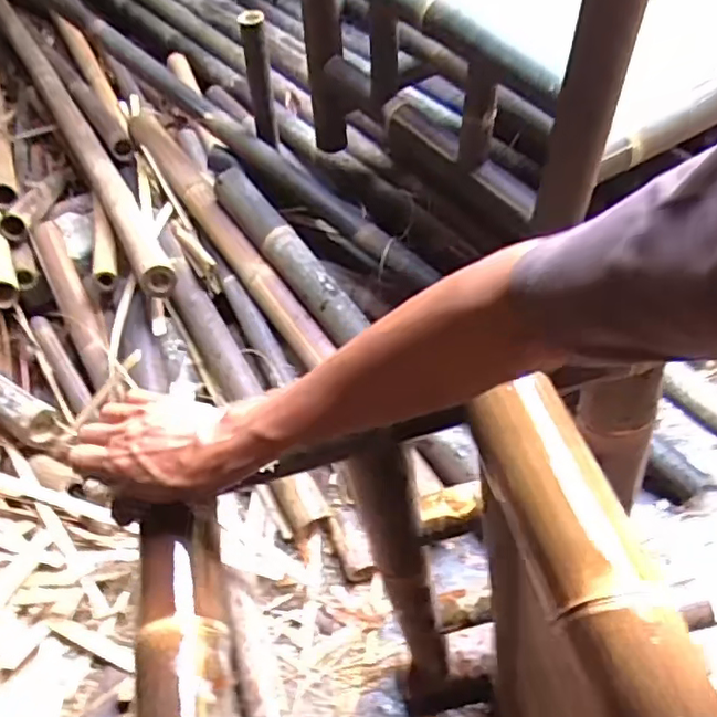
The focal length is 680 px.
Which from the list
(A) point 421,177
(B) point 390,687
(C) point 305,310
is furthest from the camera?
(A) point 421,177

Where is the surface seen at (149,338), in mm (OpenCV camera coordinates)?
(-460, -42, 1473)

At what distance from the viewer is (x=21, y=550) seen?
127.1cm

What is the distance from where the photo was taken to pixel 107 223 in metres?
1.66

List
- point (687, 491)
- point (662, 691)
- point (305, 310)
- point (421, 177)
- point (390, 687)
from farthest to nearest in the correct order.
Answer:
point (421, 177)
point (305, 310)
point (687, 491)
point (390, 687)
point (662, 691)

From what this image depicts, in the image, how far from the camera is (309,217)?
5.533ft

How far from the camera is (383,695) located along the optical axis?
3.577 ft

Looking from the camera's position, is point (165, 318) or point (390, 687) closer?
point (390, 687)

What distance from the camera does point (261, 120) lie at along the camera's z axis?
6.509ft

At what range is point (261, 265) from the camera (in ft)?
5.19

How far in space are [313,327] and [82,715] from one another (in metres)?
0.86

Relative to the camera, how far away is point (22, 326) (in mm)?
1558

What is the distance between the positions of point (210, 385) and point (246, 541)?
392 mm

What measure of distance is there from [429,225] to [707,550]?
2.793ft

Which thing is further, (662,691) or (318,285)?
(318,285)

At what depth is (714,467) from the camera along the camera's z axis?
130.9 centimetres

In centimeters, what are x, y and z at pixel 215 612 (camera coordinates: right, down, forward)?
(-23.9, 42.4, 109.4)

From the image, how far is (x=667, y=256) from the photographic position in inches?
10.43

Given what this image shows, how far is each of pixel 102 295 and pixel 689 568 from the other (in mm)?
1333

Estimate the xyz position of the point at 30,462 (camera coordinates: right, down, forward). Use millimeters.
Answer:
(-683, 216, 1357)

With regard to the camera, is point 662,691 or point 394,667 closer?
point 662,691

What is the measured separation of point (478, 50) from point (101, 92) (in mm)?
1502

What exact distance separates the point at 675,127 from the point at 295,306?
2.518 ft
